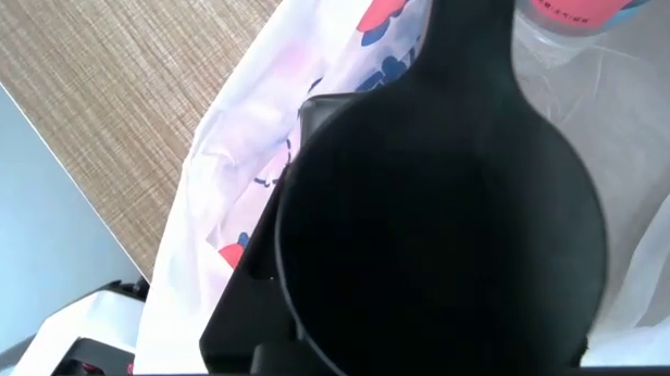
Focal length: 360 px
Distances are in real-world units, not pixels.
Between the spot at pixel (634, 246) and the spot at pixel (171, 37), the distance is 26.5 cm.
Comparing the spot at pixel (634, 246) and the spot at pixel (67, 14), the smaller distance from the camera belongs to the spot at pixel (634, 246).
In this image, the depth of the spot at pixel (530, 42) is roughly 17.4 cm.
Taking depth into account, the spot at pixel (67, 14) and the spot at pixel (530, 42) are 25.3 cm apart.
